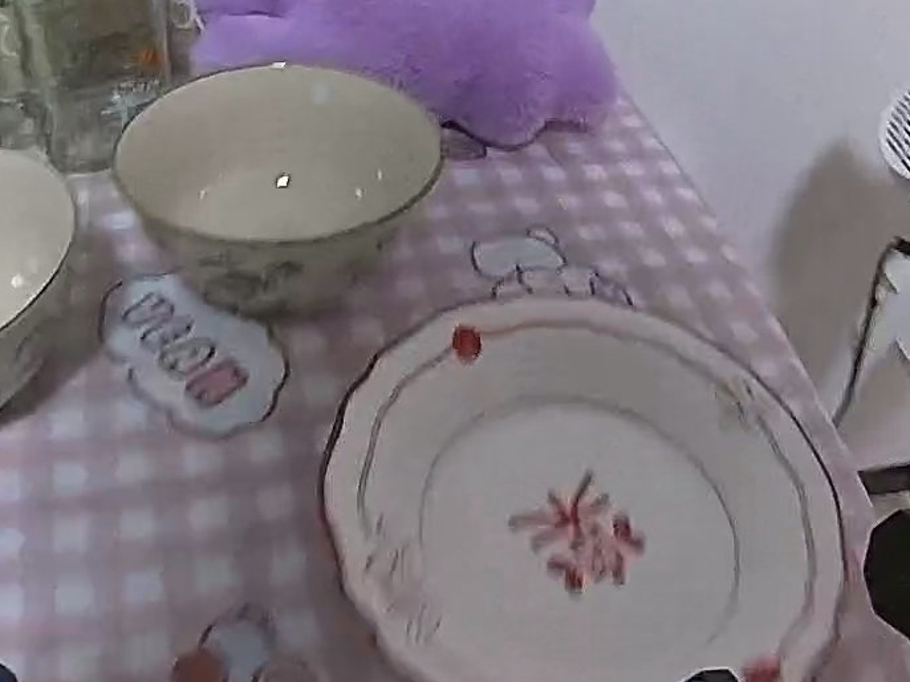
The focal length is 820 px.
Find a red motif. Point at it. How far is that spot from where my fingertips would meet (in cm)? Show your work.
Where the fingertips would meet: pixel (341, 648), depth ≈ 13.1 cm
Red motif: pixel (588, 548), depth ≈ 26.7 cm
Forward = object depth - fingertip depth = 26.7 - 13.1 = 13.6 cm
Right of the fingertips ≈ 8.3 cm
Down from the fingertips ≈ 0.4 cm
Distance = √(forward² + right² + down²) = √(13.6² + 8.3² + 0.4²) = 15.9 cm
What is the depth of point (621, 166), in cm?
40.9
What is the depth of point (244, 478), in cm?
28.7
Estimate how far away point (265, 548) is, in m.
0.27
